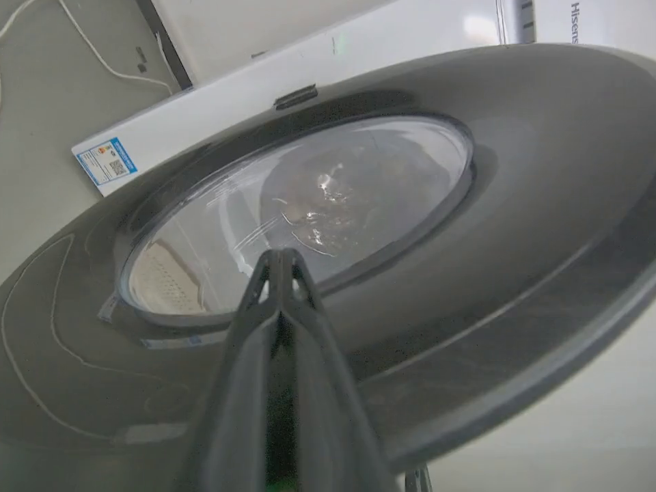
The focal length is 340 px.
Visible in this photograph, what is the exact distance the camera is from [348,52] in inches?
21.55

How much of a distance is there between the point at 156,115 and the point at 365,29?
1.279 feet

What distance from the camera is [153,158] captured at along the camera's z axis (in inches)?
23.24

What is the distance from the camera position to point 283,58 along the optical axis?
0.546 metres

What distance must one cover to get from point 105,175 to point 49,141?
0.113 m

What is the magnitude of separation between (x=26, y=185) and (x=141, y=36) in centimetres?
58.8

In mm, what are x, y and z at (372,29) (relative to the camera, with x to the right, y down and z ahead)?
(72, -349, 534)

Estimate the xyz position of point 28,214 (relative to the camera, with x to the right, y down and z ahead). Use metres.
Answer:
(-0.503, -0.052, 0.493)

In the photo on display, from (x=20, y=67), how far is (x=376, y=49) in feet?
2.085

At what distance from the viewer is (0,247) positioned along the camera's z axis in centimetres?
44.7

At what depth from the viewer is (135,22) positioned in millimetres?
824

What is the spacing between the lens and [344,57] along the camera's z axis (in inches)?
21.68

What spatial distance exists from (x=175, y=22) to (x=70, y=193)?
0.650 m

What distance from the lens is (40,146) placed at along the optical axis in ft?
1.741

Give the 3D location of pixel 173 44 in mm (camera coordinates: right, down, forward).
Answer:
(-462, -611, 932)

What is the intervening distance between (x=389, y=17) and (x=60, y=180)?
644 mm

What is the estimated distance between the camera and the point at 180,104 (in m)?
0.561

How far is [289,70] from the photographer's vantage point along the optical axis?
554 millimetres
